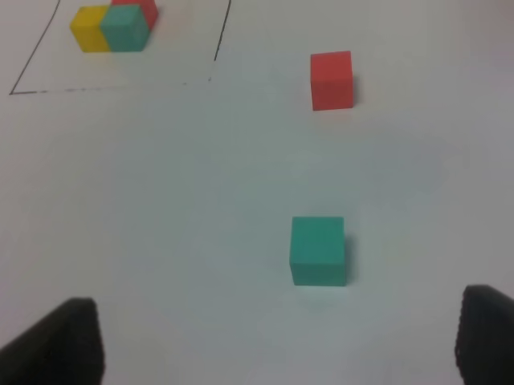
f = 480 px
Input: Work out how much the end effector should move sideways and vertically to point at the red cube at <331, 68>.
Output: right by 2.8 inches, up by 0.3 inches
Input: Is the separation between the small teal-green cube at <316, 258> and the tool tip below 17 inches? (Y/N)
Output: Y
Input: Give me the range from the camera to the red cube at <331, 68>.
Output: 18.7 inches
